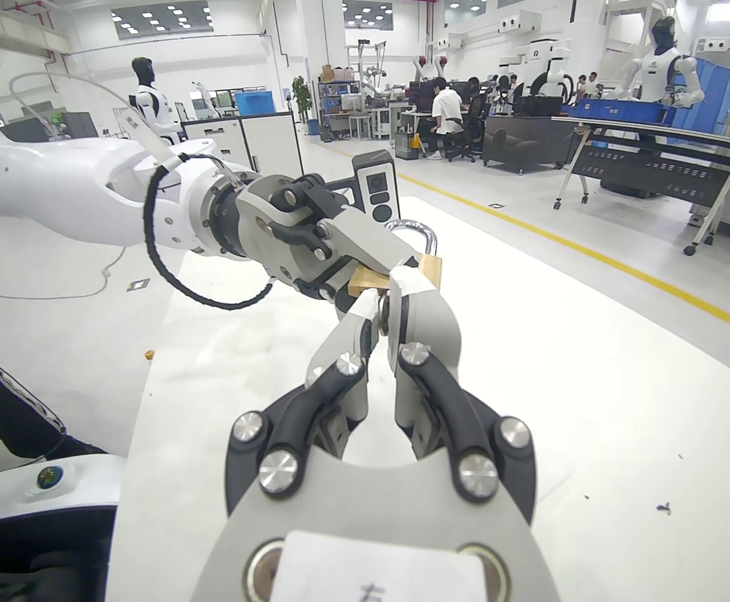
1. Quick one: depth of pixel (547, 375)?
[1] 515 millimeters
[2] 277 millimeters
2
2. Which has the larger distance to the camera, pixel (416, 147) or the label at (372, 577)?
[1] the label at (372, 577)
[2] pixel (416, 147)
2
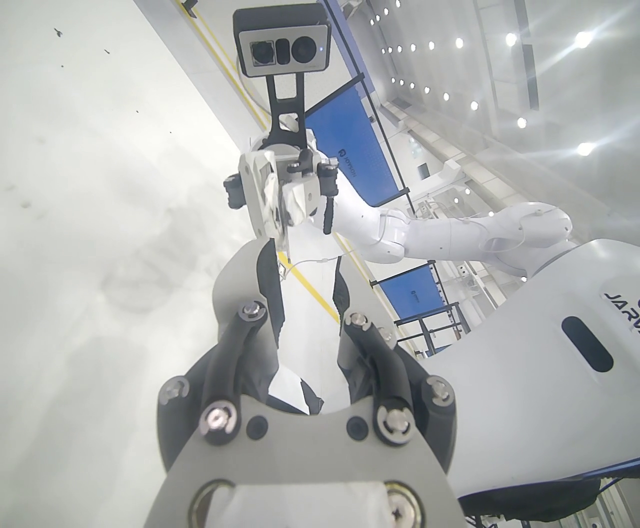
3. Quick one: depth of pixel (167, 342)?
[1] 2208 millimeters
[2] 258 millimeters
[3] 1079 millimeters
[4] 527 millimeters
2
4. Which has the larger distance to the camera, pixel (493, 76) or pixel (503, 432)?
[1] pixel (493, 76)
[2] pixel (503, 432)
1
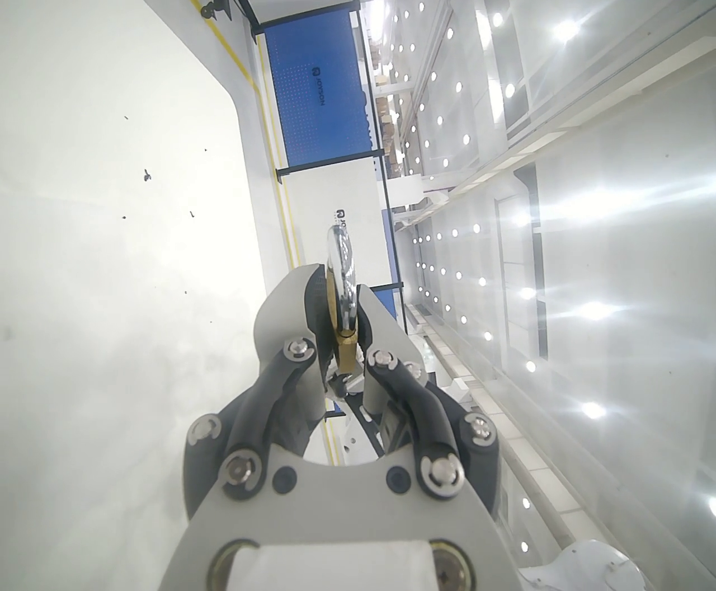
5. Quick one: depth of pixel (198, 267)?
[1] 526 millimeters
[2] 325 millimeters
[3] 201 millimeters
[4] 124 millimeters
2
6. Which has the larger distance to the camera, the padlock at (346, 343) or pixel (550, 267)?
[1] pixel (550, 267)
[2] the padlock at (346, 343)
1
